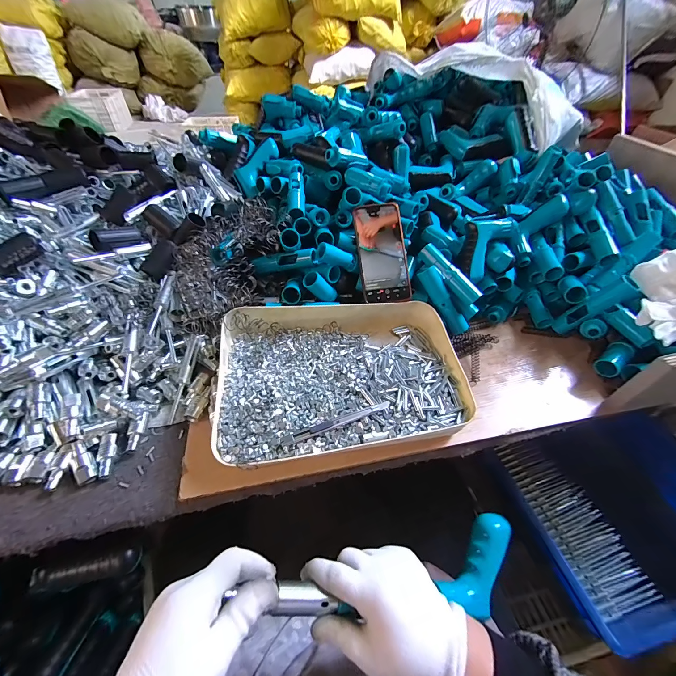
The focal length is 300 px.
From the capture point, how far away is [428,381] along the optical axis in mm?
427

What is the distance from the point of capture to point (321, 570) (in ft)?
0.913

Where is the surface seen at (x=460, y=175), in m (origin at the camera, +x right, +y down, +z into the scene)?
(0.273, -0.362, 0.678)

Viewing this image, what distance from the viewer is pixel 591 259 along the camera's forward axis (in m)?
0.527

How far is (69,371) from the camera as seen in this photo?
42.2cm

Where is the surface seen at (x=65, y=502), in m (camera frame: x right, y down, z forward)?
(-0.314, 0.189, 0.348)

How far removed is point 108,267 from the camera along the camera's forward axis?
18.26 inches

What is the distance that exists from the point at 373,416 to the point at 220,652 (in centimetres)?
24.1

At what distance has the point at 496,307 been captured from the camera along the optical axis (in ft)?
1.790

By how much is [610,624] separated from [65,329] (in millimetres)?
914

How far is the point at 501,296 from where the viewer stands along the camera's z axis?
1.809 feet

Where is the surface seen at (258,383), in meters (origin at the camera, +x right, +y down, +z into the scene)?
(-0.105, 0.060, 0.399)

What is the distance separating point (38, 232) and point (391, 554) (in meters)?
0.680

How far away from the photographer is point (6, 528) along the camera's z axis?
32.6 cm

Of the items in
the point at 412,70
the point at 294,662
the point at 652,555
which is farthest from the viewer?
the point at 412,70

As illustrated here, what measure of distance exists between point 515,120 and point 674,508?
816 mm

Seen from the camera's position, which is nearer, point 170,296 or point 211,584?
point 211,584

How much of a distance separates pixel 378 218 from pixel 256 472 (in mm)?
419

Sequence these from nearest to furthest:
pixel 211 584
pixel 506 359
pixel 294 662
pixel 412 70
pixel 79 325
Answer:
1. pixel 211 584
2. pixel 294 662
3. pixel 79 325
4. pixel 506 359
5. pixel 412 70

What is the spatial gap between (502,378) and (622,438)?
0.361 m

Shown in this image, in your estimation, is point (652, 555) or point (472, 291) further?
point (652, 555)

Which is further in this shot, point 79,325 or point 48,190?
point 48,190

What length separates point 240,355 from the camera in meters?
0.442
